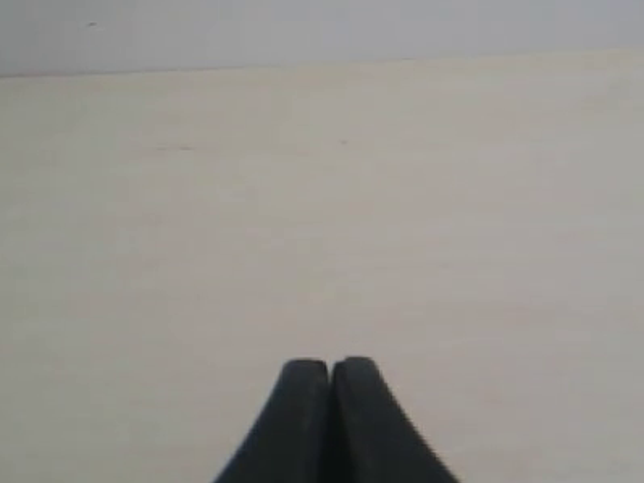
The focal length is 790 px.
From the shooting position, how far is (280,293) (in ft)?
1.404

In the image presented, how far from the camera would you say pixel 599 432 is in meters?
0.345

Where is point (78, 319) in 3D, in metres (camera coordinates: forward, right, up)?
(0.414, -0.126, -0.040)

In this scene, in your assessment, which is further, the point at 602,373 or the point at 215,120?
the point at 215,120

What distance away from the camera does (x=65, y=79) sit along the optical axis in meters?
0.663

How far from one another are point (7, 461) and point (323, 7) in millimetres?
446

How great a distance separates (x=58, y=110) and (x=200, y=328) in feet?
0.954

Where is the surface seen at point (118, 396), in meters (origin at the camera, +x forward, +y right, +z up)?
(0.370, -0.093, -0.071)

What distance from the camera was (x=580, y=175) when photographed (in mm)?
517

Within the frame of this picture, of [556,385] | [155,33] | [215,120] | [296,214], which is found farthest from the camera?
[155,33]

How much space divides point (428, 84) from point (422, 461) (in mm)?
579

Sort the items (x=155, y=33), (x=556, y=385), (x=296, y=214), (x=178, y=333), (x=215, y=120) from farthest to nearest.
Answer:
(x=155, y=33), (x=215, y=120), (x=296, y=214), (x=178, y=333), (x=556, y=385)

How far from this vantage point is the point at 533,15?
67.3cm

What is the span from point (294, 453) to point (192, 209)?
41.7 cm

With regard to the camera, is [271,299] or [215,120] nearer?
[271,299]

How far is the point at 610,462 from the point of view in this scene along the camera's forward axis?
33.2cm

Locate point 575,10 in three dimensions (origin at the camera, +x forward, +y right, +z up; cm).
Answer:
(67.4, 21.7, 19.7)

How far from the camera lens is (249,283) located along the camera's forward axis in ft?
1.432

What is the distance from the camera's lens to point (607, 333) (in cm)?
39.4

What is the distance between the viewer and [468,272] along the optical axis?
437 mm

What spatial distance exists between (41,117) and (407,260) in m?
0.323

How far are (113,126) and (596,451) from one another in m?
0.407
